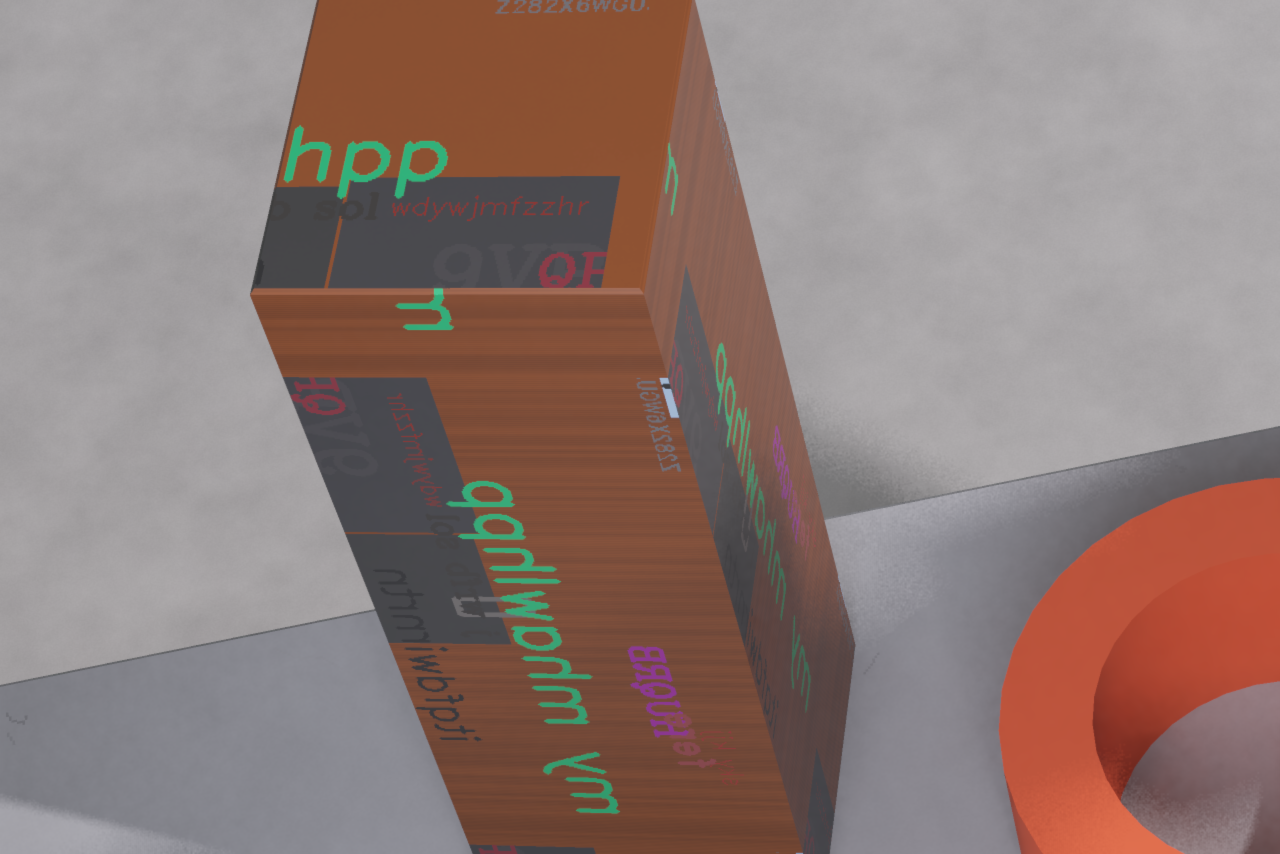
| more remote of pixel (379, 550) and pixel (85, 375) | pixel (85, 375) |
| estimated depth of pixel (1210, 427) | 1.96 m |
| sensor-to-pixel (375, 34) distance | 0.82 m |
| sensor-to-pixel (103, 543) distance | 2.03 m |
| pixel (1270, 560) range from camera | 0.92 m |
